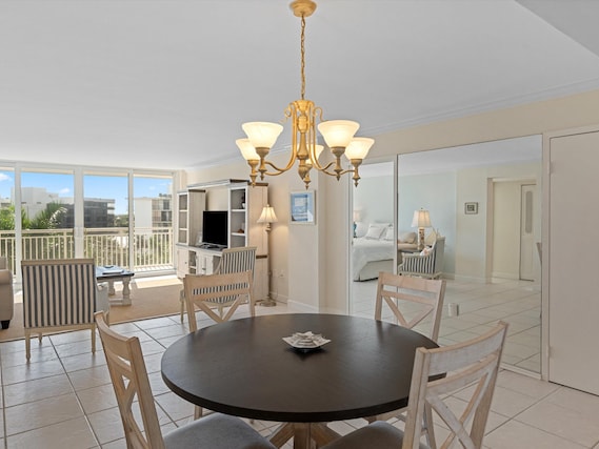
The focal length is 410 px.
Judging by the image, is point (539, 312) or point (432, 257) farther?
point (432, 257)

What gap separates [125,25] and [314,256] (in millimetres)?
3646

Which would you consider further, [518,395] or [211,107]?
[211,107]

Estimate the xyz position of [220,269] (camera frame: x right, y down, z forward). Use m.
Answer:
(-0.92, 0.53, 4.72)

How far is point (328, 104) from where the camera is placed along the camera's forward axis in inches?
145

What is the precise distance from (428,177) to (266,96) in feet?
6.22

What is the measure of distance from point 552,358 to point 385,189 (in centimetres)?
230

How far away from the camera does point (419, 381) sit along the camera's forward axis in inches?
42.7

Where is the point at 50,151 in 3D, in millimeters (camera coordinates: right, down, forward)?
(-3875, -1128, 6252)

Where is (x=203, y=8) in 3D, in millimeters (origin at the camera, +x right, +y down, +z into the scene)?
(-468, -1054, 1975)

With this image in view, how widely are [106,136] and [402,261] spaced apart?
12.9 ft

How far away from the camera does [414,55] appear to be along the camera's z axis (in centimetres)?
255

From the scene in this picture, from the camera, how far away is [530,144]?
3.42 meters

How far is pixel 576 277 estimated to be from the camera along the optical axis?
10.3ft

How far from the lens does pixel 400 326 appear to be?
227 centimetres

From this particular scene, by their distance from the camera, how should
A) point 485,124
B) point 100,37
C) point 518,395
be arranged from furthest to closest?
1. point 485,124
2. point 518,395
3. point 100,37

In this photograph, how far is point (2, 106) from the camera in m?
3.68

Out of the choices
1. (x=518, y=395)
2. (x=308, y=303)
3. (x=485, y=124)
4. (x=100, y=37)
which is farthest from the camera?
(x=308, y=303)

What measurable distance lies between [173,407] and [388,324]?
1665mm

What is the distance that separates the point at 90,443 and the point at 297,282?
11.3 ft

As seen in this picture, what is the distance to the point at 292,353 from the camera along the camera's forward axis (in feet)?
5.92

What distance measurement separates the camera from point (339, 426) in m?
2.61
